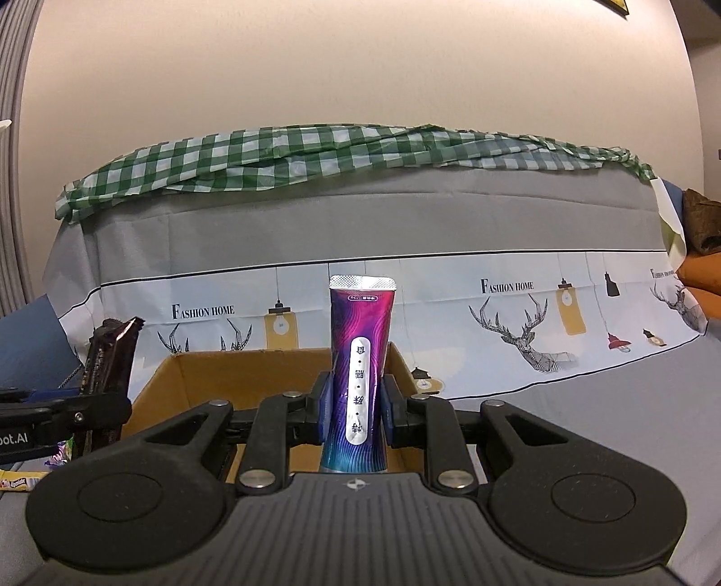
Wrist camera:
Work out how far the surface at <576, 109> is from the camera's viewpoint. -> 30.0 inches
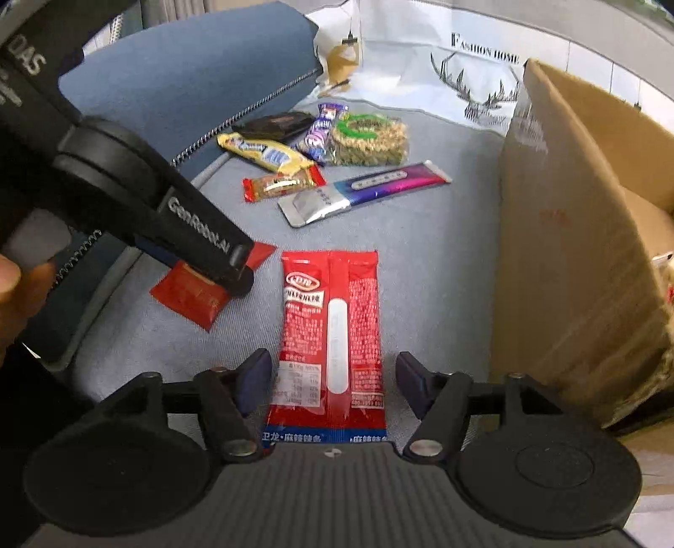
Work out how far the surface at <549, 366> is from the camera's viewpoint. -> 3.7 inches
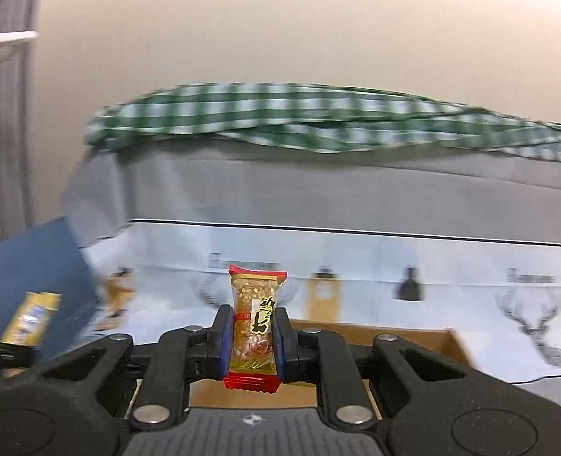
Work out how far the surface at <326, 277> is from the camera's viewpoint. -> 25.0 inches
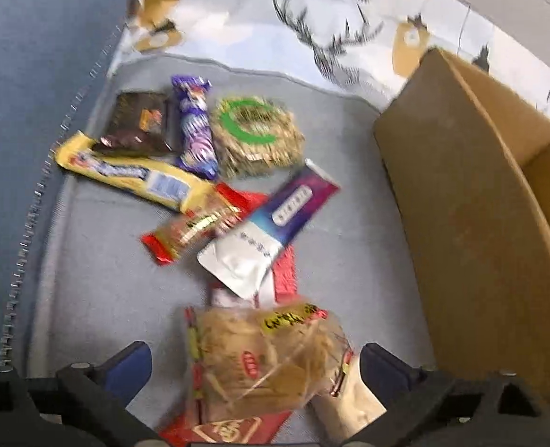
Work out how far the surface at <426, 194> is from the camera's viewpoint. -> 11.5 inches
